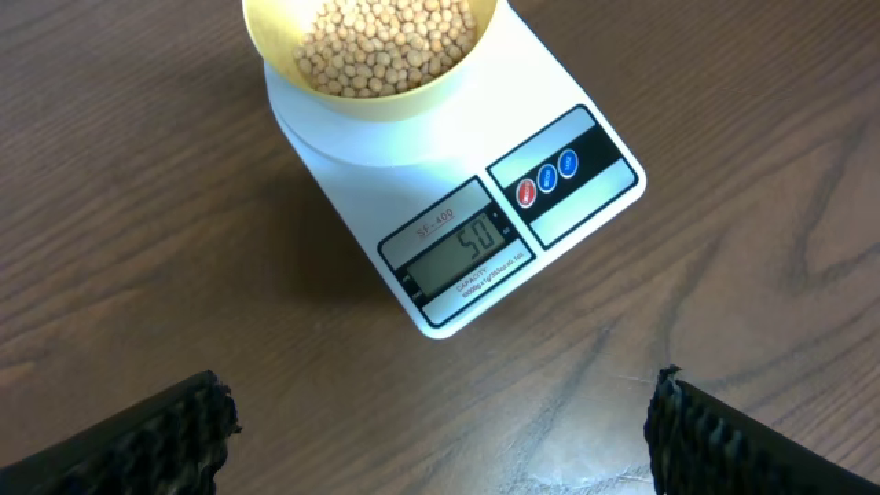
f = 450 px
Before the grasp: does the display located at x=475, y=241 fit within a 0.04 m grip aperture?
Yes

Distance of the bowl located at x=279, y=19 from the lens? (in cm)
21.3 cm

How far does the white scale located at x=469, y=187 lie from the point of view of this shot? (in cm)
24.3 cm

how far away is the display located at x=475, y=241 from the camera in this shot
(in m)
0.241 m

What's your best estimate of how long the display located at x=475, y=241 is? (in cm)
5.1 cm

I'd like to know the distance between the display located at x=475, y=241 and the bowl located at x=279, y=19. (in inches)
5.7 in

